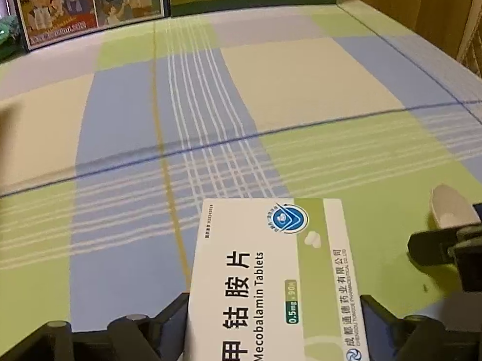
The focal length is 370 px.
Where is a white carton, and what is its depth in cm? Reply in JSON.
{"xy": [275, 326], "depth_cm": 13.4}
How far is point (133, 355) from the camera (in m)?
0.078
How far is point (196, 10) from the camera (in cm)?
47.4
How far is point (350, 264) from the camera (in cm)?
15.5
